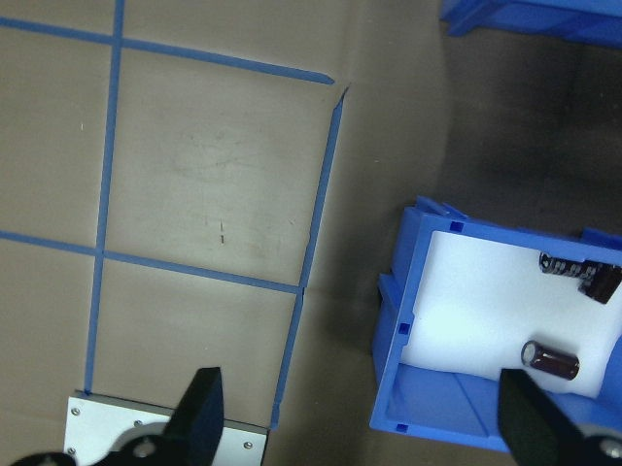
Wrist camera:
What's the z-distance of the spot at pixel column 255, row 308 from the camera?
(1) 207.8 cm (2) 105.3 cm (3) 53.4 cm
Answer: 3
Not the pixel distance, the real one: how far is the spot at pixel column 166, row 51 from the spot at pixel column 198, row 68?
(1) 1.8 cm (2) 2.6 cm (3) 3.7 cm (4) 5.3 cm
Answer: 3
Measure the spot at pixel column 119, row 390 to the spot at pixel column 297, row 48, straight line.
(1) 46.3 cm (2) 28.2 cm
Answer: 1
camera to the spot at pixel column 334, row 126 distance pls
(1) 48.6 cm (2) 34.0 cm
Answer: 1
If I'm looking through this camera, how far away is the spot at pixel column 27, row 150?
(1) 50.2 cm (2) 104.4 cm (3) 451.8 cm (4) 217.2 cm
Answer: 1
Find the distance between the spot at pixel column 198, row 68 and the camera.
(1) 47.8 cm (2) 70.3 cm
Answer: 1
